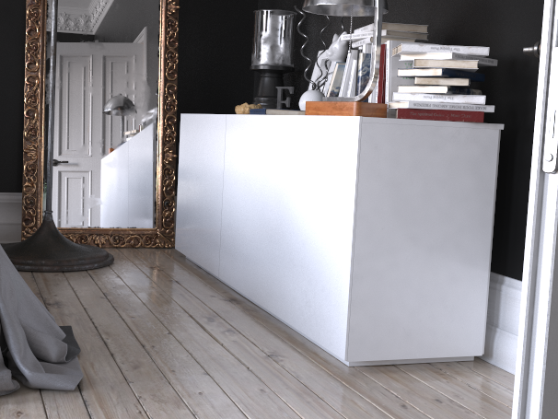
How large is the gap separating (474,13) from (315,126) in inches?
31.9

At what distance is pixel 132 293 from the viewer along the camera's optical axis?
391 centimetres

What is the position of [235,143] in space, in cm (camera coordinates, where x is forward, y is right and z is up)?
(398, -21, 32)

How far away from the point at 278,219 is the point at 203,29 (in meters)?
2.48

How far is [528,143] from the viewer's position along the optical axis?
298cm

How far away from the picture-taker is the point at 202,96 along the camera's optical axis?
555cm

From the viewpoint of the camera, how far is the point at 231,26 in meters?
5.57

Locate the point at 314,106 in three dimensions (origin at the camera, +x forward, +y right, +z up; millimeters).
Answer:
(3140, 135, 396)

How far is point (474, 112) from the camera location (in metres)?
2.89

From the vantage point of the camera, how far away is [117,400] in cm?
243

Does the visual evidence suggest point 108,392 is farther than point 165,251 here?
No

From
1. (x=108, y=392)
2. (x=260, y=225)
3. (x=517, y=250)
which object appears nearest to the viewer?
(x=108, y=392)

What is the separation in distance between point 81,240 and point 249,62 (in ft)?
5.55

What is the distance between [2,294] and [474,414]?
151 cm

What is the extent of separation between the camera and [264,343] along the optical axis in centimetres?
318

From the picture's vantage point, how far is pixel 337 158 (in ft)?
9.55

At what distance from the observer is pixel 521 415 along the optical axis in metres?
1.39

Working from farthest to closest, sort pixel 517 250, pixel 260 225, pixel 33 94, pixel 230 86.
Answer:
pixel 230 86
pixel 33 94
pixel 260 225
pixel 517 250

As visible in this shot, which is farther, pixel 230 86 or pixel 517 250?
pixel 230 86

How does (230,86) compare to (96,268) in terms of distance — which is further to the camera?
(230,86)

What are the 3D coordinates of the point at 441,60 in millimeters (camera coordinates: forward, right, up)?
(2889, 565, 522)

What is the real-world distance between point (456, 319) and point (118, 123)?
9.67ft

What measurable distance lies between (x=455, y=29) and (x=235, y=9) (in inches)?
97.3
